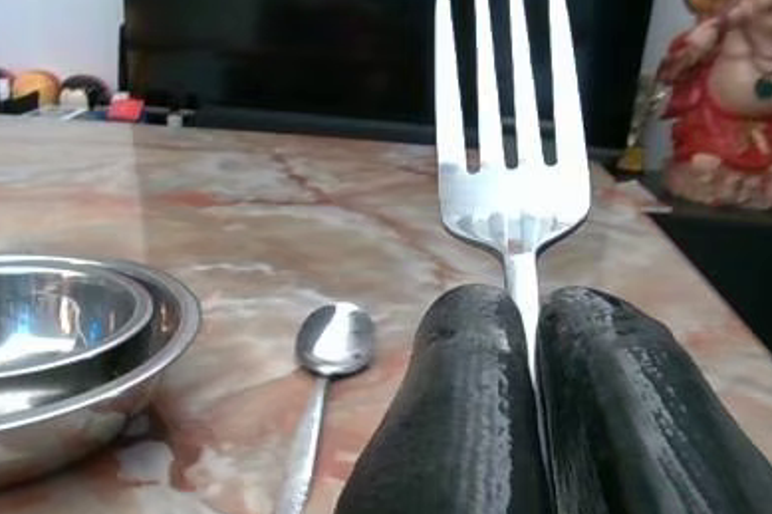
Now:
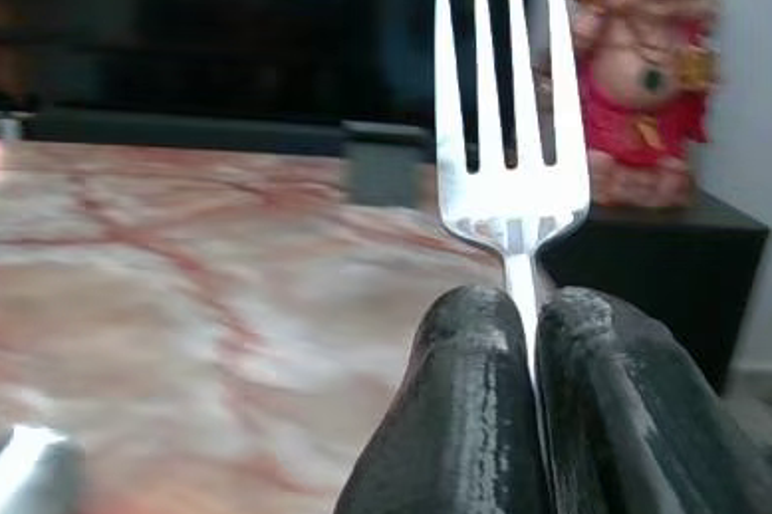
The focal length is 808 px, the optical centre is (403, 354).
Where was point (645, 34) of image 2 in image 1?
[760, 45]
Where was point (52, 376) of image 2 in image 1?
[321, 291]
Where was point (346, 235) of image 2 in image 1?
hidden
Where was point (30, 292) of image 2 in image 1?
[281, 239]
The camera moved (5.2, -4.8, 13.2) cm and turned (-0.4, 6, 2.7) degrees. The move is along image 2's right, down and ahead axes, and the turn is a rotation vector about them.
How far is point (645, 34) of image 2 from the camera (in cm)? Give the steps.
In image 1: (760, 45)
Lens distortion: small
With the camera's turn undone = (760, 45) rotated by (0.4, -6, -2.7) degrees = (650, 37)
Parallax in x = 650 - 645 = 5 px, too small to triangulate
Estimated depth: about 139.0 cm
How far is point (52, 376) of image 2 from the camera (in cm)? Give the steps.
In image 1: (321, 291)
Lens distortion: small
With the camera's turn undone = (321, 291) rotated by (0.4, -6, -2.7) degrees = (231, 290)
Parallax in x = 231 - 52 = 179 px
Pixels from centre = 231 - 403 = -172 px
Depth = (focal length * move right - pixels from centre * move ahead) / parallax = (808 * 5.2 - (-172) * 13.2) / 179 = (4201.6 - (-2270.4)) / 179 = 6472 / 179 = 36.2 cm
